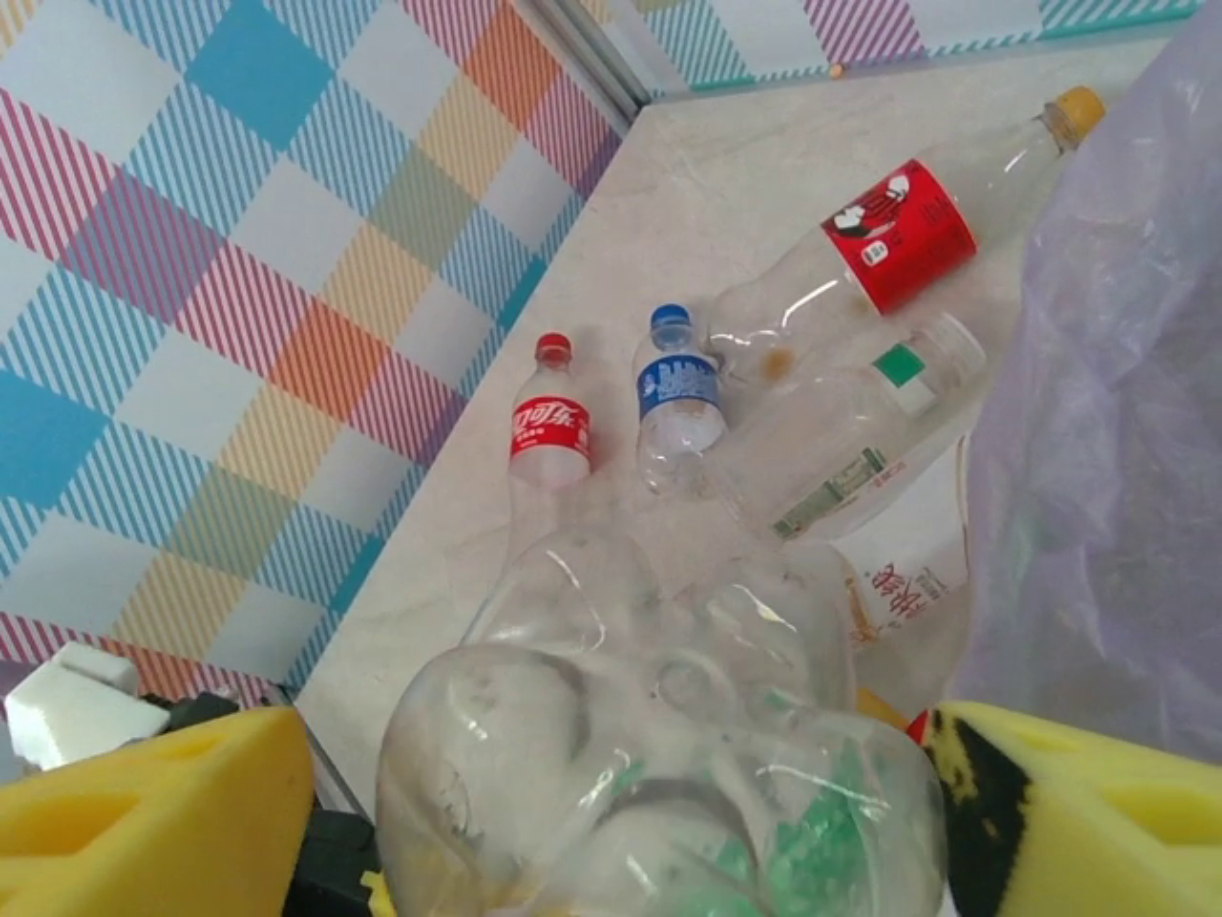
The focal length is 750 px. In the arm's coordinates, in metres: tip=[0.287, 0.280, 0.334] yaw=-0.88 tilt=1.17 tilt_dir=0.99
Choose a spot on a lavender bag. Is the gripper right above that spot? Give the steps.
Lavender bag: pixel (1129, 381)
Where the gripper would land: (1065, 909)
Offset right in the picture ≈ 0.068 m
Offset up in the picture ≈ 0.040 m
Picture right, in the arm's axes = (cos(yaw), sin(yaw)) = (cos(-0.88), sin(-0.88)) = (0.637, -0.771)
Picture up, in the arm's axes = (-sin(yaw), cos(yaw)) = (0.771, 0.637)
Move = offset right × picture right + offset up × picture up = 0.068 × (0.637, -0.771) + 0.040 × (0.771, 0.637) = (0.074, -0.027) m
Target = tip + move = (0.287, 0.280) + (0.074, -0.027) = (0.361, 0.253) m
Length of the move = √(0.074² + (-0.027)²) = 0.079 m
Lined up (within 0.02 m)? 0.079 ≥ 0.02, so no
